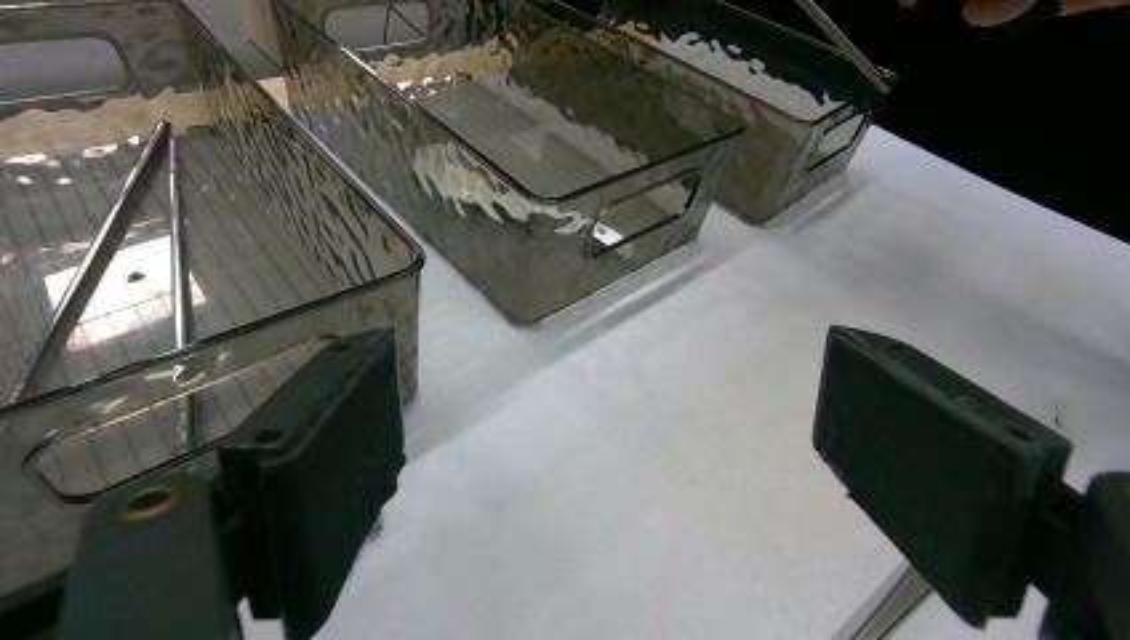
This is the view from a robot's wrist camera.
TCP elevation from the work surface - 4.9 in
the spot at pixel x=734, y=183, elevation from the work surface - 0.8 in
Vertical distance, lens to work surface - 8.1 in
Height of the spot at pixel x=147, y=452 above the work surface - 0.0 in
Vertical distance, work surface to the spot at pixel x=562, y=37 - 2.7 in
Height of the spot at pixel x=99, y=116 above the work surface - 0.6 in
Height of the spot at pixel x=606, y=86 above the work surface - 2.2 in
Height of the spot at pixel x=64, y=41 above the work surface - 2.2 in
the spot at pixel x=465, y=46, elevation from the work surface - 1.1 in
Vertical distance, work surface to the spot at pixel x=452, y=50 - 0.9 in
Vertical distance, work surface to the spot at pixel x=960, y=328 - 0.0 in
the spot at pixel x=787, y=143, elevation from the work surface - 2.4 in
